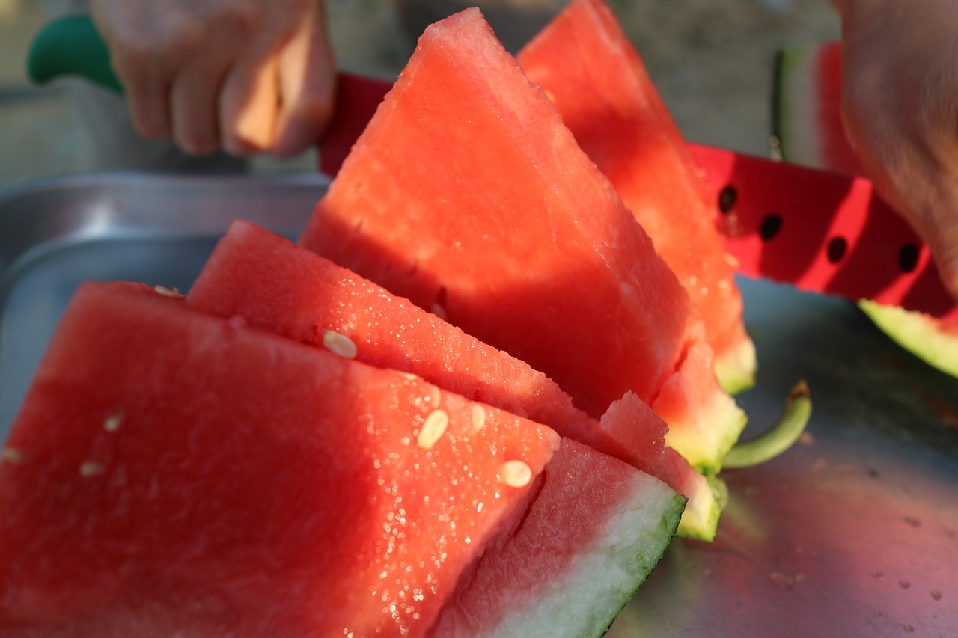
The estimated width of the green plastic handle seen at 71,53 is 0.028 m.
Of the watermelon slice seen at 424,350 and the green plastic handle seen at 71,53, the one with the larger depth is the green plastic handle.
The green plastic handle seen at 71,53 lies at a distance from the watermelon slice seen at 424,350 of about 0.265 m.
